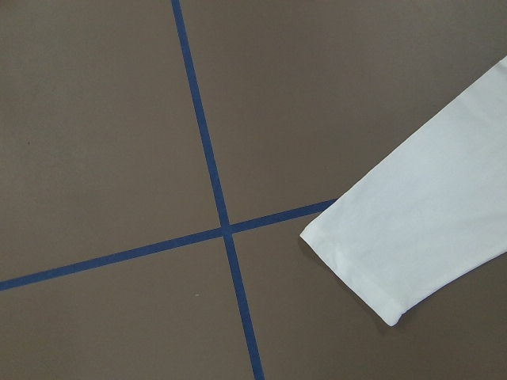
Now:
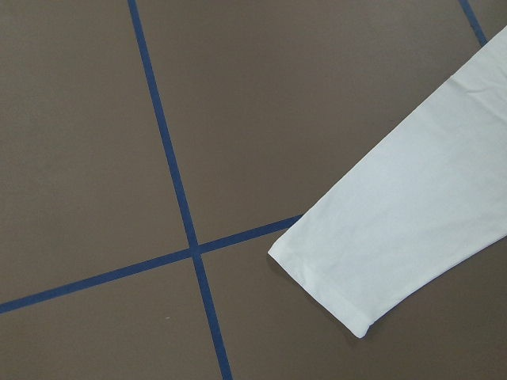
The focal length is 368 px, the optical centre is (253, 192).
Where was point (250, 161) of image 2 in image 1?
[285, 143]
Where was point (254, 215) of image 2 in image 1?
[287, 197]
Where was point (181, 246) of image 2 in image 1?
[212, 225]
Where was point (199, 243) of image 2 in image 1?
[230, 223]
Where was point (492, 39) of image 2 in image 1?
out of view
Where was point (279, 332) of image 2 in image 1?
[308, 315]
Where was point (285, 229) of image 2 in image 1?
[318, 213]
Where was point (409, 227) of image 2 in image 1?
[447, 216]
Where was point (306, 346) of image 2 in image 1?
[335, 331]
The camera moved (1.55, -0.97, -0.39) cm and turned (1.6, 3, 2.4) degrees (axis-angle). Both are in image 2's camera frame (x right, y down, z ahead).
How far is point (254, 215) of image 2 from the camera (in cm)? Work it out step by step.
Same point in image 1: (287, 197)
Lens distortion: small
Without the rotation = (287, 197) rotated by (-1.6, -3, -2.4) degrees = (268, 206)
Parallax in x = 268 - 254 = 14 px
Pixels from centre = 268 - 253 = 15 px
Depth = (focal length * move right - pixels from centre * move ahead) / parallax = (368 * 1.55 - 15 * (-0.39)) / 14 = (570.4 - (-5.85)) / 14 = 576.25 / 14 = 41.2 cm
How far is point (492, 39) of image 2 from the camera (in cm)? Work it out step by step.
Same point in image 1: out of view, so can't triangulate
Depth ~ 44.3 cm
